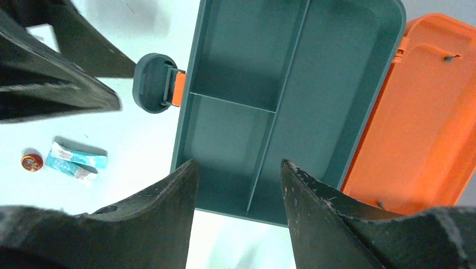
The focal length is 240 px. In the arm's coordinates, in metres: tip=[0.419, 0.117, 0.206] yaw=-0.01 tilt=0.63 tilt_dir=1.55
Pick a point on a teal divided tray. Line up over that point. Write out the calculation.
Teal divided tray: at (291, 57)
Where the gripper would land: (238, 133)
Gap right in the picture ≈ 0.041 m
Gap up in the picture ≈ 0.065 m
Picture right, in the arm's axes = (cos(yaw), sin(yaw)) = (cos(-0.01), sin(-0.01)) = (1.000, -0.010)
Picture up, in the arm's axes = (-sin(yaw), cos(yaw)) = (0.010, 1.000)
Move = gap right × picture right + gap up × picture up = 0.041 × (1.000, -0.010) + 0.065 × (0.010, 1.000) = (0.042, 0.065) m
Goal = tip + move = (0.419, 0.117) + (0.042, 0.065) = (0.461, 0.182) m
Distance to move = √(0.042² + 0.065²) = 0.077 m
Lined up before moving (within 0.02 m)? 0.077 ≥ 0.02, so no
